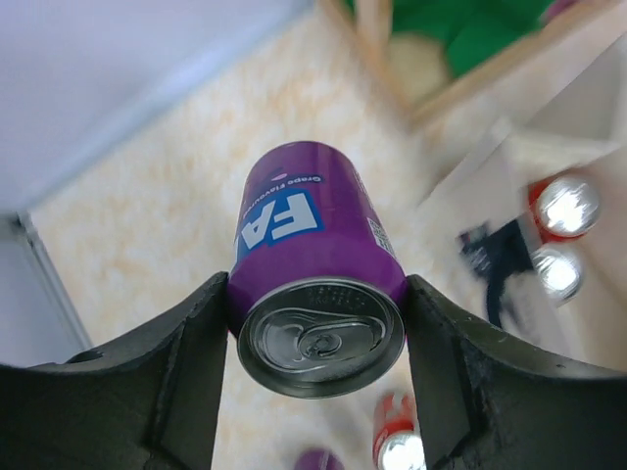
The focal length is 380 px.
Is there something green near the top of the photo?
Yes, there is a green area near the top right.
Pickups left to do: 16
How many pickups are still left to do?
16 pickups
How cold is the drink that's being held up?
I can't tell its temperature from a photo.
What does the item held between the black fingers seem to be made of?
Metal, probably aluminum
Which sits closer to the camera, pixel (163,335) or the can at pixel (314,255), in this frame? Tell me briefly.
Closer: pixel (163,335)
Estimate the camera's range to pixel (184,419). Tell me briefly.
Looks like 9.4 cm.
